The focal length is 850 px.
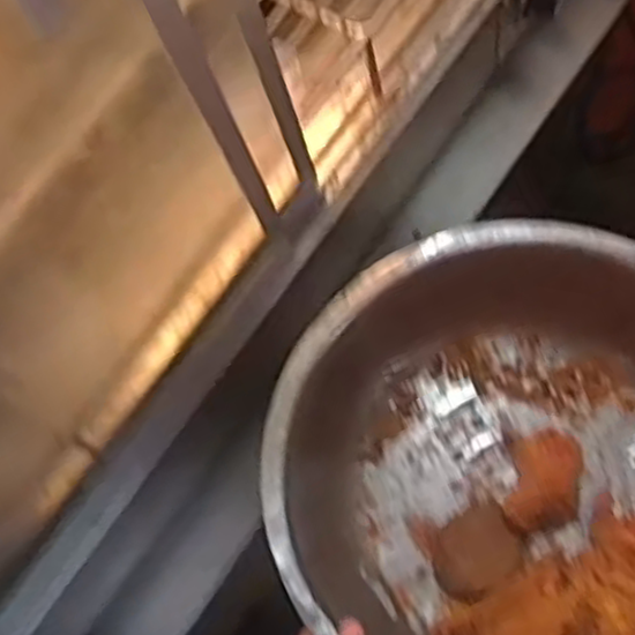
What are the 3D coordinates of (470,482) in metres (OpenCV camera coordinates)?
(0.132, 0.142, 0.720)

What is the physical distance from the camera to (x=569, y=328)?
72.8cm

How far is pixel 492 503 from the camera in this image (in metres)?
0.69

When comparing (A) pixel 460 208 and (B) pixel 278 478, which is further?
(A) pixel 460 208

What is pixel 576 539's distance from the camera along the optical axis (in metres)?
0.69

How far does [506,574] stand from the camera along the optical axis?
66.7 cm

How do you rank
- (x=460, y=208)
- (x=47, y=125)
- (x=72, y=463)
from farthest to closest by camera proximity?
(x=460, y=208)
(x=72, y=463)
(x=47, y=125)

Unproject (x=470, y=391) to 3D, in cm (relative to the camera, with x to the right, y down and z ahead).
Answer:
(13.6, 6.6, 74.3)

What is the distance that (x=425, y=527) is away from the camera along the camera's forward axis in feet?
2.33

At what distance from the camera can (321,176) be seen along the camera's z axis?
0.68m

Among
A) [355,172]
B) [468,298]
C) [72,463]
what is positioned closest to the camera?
[72,463]

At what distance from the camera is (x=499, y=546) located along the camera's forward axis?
681mm

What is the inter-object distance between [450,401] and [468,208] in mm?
214

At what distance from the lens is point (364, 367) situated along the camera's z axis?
78.0cm

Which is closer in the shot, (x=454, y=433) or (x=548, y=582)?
(x=548, y=582)

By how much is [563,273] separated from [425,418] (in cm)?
17.5

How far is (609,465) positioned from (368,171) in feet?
1.04

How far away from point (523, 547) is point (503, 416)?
0.12 meters

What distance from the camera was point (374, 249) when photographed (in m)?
0.85

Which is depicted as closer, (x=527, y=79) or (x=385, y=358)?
(x=385, y=358)

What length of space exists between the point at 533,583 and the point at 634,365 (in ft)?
0.67

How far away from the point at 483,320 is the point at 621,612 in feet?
0.90

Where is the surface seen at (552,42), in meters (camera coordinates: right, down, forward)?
(0.263, -0.308, 0.938)
